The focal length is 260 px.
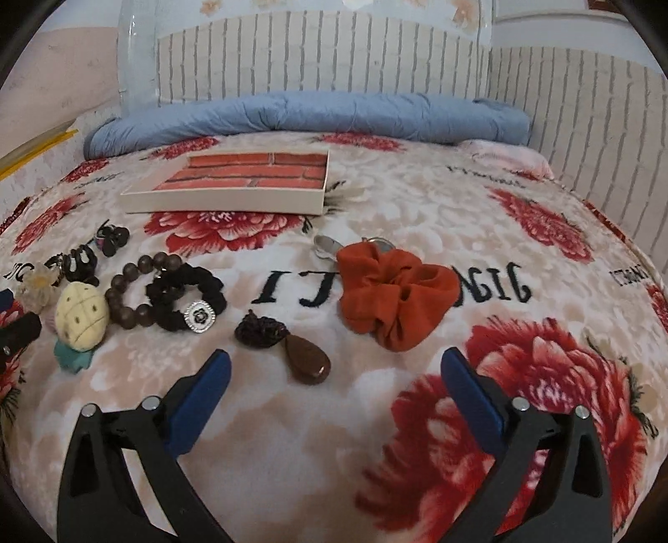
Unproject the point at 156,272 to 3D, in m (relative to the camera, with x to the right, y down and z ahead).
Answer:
(-0.184, -0.002, 0.219)

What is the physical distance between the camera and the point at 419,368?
6.14 inches

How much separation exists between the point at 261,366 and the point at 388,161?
1.610 feet

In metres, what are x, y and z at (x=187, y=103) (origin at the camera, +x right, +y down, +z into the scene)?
(-0.638, -0.738, 0.796)

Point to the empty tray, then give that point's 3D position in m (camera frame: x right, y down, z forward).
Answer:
(226, 201), at (-0.143, -0.096, 0.307)

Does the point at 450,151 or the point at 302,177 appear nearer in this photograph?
the point at 302,177

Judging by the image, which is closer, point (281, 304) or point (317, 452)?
point (317, 452)

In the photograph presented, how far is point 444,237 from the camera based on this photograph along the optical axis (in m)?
0.294

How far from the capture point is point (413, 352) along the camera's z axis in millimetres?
167

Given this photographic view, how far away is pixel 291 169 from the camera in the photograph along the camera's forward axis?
0.460 m

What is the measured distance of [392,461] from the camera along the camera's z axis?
106 millimetres

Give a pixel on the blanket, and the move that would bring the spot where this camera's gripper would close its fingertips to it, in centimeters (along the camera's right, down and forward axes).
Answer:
(292, 439), offset (-2.4, 5.2, -1.3)

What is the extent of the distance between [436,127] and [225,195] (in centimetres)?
81.6

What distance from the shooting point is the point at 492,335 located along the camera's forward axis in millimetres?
176

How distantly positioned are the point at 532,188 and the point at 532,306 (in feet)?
2.075

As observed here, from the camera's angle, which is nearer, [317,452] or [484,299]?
[317,452]

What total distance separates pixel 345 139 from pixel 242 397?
29.92 inches

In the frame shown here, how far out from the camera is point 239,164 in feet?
1.565

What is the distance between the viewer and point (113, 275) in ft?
0.683
